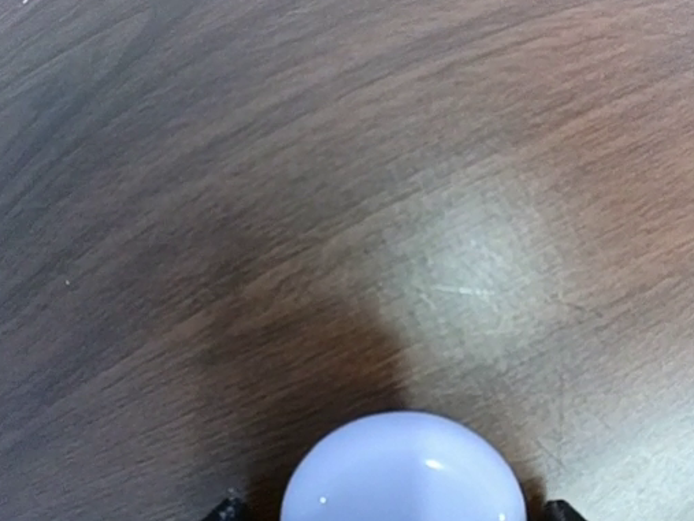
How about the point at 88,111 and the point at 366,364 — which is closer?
the point at 366,364

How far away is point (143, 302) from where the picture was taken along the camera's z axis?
0.108 metres

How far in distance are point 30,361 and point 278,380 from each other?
76 millimetres

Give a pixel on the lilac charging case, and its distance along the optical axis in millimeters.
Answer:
(404, 494), 76 millimeters

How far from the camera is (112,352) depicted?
106mm

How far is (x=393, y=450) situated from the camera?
79mm

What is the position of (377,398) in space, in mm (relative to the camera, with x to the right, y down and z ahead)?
(6, 30, 97)

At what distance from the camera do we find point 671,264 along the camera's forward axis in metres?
0.094

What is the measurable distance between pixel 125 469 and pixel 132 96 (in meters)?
0.101

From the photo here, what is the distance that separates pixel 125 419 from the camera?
103mm

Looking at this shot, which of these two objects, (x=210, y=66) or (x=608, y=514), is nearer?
(x=608, y=514)

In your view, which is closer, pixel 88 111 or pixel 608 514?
pixel 608 514

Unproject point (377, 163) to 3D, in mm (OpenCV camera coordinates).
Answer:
(7, -23, 106)

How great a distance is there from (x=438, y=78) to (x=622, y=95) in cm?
5.0

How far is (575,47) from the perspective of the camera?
106 mm

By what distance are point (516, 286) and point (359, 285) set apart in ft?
0.115

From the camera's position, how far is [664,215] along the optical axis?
0.314 feet

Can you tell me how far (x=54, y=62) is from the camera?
0.127m
